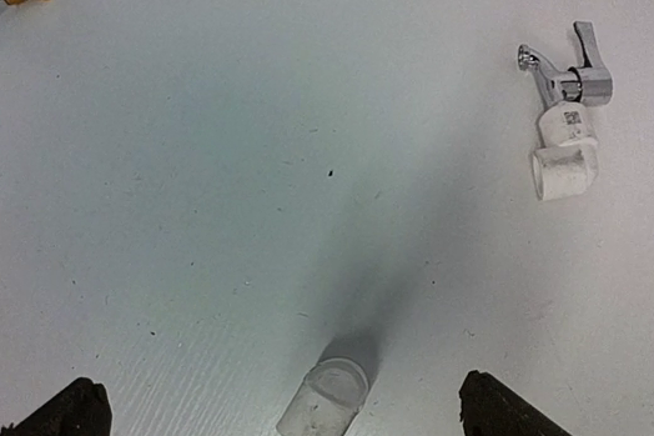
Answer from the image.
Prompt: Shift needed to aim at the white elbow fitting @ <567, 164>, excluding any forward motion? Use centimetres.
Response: 17.4 cm to the right, then 0.2 cm up

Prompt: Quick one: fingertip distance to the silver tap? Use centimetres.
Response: 29.5 cm

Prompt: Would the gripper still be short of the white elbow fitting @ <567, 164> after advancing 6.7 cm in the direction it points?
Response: yes

